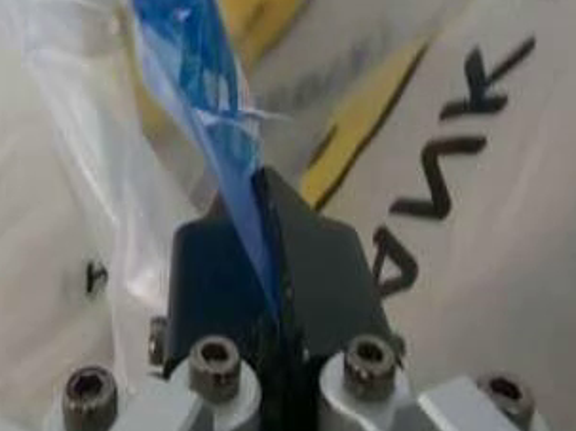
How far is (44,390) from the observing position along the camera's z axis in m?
0.329

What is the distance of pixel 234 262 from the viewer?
0.364ft

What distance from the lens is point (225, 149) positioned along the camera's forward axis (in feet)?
0.397

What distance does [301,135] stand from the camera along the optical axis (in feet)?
1.167

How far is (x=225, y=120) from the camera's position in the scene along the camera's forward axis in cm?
12.1

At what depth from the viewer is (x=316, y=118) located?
0.356 metres

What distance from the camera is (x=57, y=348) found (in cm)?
31.9

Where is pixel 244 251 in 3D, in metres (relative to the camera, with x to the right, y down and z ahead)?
(-0.008, 0.005, 0.112)

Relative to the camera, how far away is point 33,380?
32.2cm

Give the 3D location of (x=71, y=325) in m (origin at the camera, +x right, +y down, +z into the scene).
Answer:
(-0.115, 0.044, 0.315)

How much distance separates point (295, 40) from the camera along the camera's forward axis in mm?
321
